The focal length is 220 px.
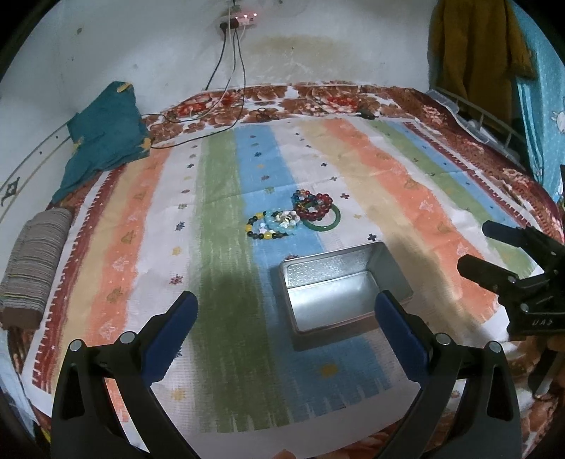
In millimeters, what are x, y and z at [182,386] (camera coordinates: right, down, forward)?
(-125, 186, 191)

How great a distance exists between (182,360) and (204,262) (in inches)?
6.14

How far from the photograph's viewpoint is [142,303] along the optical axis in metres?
0.268

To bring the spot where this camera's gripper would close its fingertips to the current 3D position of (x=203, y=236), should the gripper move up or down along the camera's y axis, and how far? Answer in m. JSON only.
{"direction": "up", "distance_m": 0.028}

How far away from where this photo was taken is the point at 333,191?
17.17 inches

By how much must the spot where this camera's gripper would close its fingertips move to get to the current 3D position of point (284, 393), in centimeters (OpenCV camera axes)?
(-0.2, 14.3, 6.2)

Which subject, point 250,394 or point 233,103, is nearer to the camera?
point 250,394

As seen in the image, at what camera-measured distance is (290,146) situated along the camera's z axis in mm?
577

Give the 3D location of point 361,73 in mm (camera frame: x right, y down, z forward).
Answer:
(403, -857, 882)

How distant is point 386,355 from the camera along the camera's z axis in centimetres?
21.3

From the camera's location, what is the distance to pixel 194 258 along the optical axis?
1.080 ft

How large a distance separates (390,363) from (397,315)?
7.34 inches

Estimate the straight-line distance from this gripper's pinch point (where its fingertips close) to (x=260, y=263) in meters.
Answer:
0.200

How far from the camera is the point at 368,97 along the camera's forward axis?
33.46 inches

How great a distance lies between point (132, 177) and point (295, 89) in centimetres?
78.0

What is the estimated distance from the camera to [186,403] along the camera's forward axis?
0.579 ft

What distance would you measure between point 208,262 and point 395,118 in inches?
38.32

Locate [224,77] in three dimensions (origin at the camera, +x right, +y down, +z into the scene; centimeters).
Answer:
(-28.9, -72.9, 79.8)

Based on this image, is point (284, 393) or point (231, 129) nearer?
point (284, 393)

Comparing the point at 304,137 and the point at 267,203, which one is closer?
the point at 267,203

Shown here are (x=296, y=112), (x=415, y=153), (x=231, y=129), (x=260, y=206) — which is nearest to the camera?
(x=260, y=206)

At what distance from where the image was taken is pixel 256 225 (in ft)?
1.259

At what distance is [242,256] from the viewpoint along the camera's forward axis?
334 millimetres

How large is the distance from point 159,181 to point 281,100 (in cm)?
64.1

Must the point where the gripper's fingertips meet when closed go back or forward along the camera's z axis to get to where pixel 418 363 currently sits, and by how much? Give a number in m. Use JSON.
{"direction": "back", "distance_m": 0.073}

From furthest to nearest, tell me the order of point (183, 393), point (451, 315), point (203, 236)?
point (203, 236) → point (451, 315) → point (183, 393)

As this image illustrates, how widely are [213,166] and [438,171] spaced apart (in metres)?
0.652
